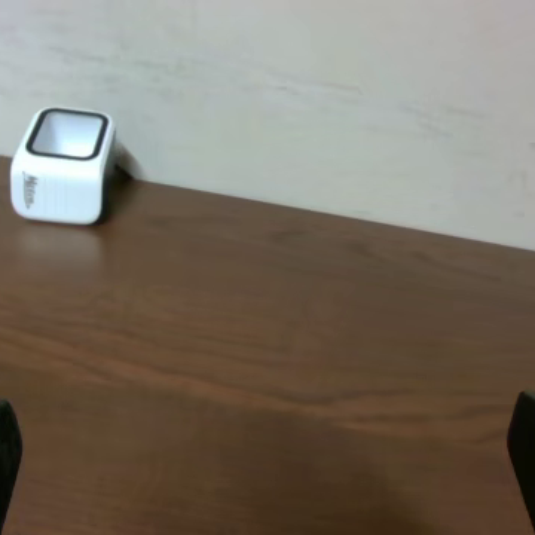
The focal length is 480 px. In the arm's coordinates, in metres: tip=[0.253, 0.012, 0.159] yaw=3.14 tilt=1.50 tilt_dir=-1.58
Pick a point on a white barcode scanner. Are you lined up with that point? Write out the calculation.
White barcode scanner: at (63, 161)
Where the gripper would land if it went straight down: below the image
Offset right in the image ≈ -0.180 m
Offset up in the image ≈ 0.382 m
Image right, in the arm's axes = (cos(yaw), sin(yaw)) = (cos(3.14), sin(3.14)) = (-1.000, 0.002)
Image up, in the arm's axes = (-sin(yaw), cos(yaw)) = (-0.002, -1.000)
Move = offset right · image right + offset up · image up = -0.180 · (-1.000, 0.002) + 0.382 · (-0.002, -1.000) = (0.179, -0.382) m
Goal = tip + move = (0.253, 0.012) + (0.179, -0.382) = (0.432, -0.370) m
Distance to move = √(0.179² + (-0.382)²) = 0.422 m
Lined up (within 0.02 m)? 0.422 ≥ 0.02, so no
